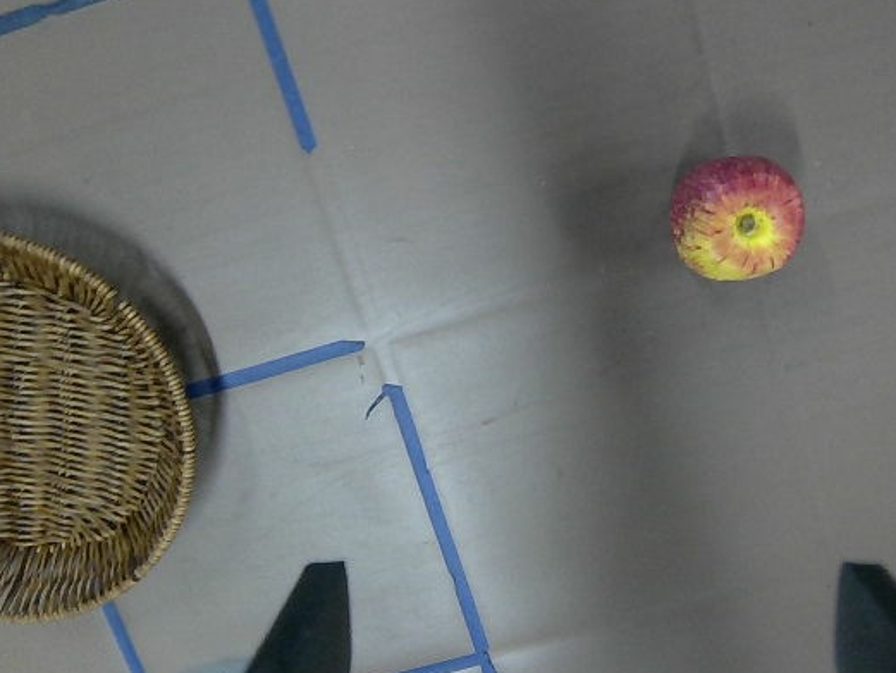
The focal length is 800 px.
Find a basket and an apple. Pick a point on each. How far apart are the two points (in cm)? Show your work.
Basket: at (71, 405), depth ≈ 50.5 cm
Apple: at (736, 210), depth ≈ 42.0 cm
Difference across the image ≈ 41.1 cm
Depth difference = 50.5 − 42.0 = 8.5 cm
Total distance = √(difference across the image² + depth difference²) = √(41.1² + 8.5²) = 42.0 cm
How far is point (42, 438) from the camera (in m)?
0.511
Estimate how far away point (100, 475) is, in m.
0.517
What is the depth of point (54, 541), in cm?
52.8
